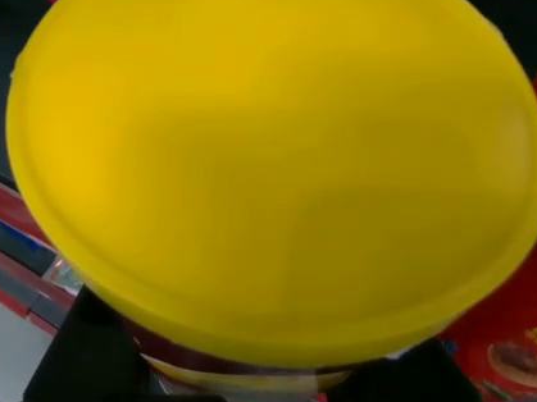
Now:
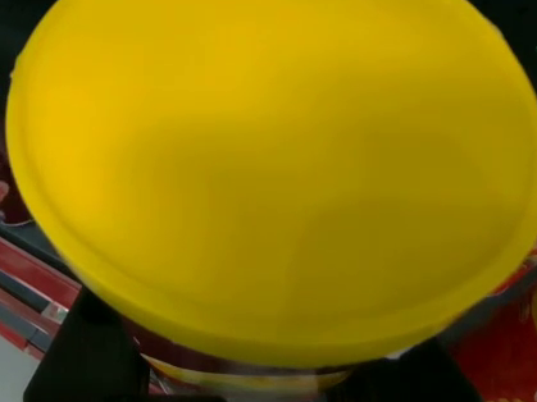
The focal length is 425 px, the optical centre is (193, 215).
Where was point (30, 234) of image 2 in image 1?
hidden
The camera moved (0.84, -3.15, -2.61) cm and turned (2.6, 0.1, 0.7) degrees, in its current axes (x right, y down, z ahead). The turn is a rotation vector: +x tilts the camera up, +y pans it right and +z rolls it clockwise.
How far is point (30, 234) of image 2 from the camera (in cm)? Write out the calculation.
In image 1: hidden, so can't triangulate
Depth by eye ~ 42.3 cm
